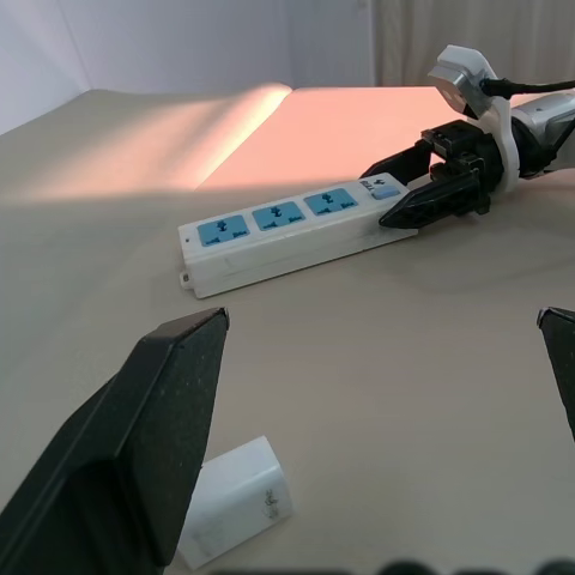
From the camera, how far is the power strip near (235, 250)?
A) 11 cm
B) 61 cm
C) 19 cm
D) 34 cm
D
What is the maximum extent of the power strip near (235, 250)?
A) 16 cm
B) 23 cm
A
